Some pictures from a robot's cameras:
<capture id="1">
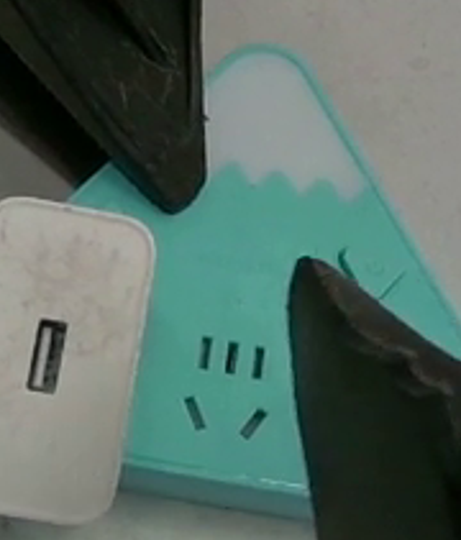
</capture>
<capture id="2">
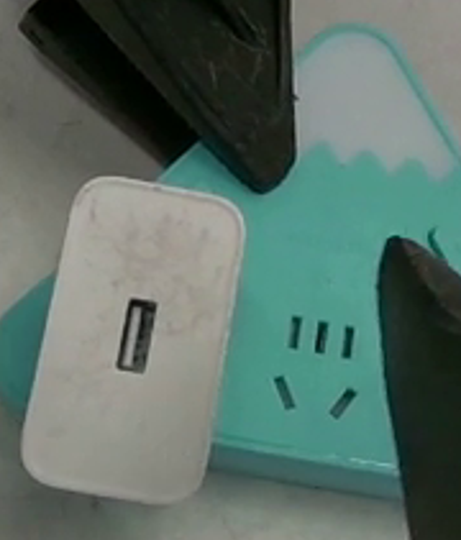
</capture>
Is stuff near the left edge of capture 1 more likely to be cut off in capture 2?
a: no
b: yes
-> a
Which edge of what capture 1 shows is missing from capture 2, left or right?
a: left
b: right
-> b
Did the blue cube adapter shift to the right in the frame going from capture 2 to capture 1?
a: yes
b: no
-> b
